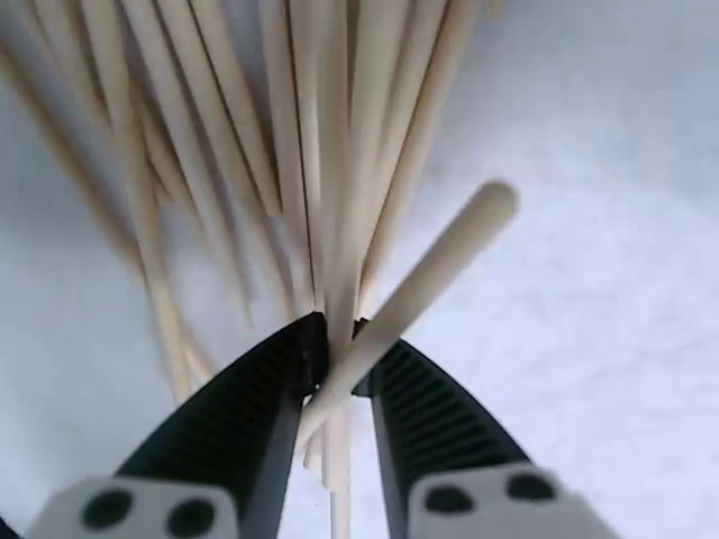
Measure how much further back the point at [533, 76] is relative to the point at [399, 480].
Around 21mm.

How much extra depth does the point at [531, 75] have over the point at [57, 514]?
Around 34mm.

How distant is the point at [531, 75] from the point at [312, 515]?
Around 173mm.

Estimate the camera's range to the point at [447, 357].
Around 150mm.

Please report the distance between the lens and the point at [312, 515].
Around 197mm.

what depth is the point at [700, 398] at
Around 152mm.

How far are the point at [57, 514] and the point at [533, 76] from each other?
Around 113mm.

